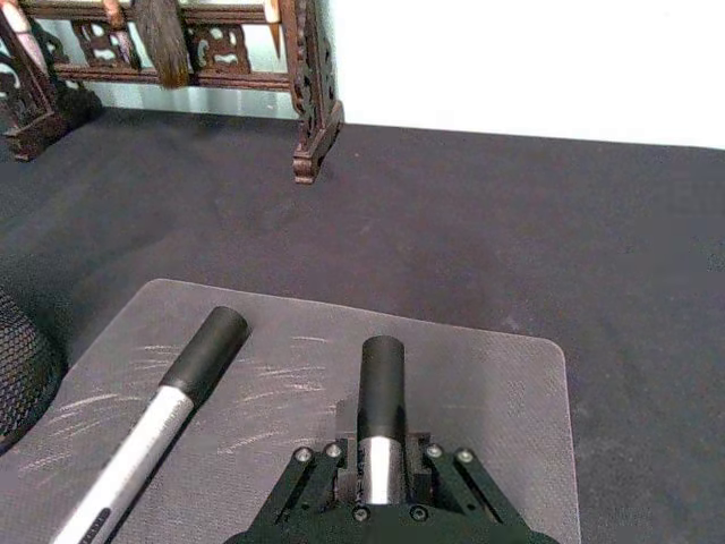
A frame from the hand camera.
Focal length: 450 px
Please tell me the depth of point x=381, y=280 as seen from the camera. 251 millimeters
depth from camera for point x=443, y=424 187 millimeters
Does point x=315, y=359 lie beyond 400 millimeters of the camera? Nope
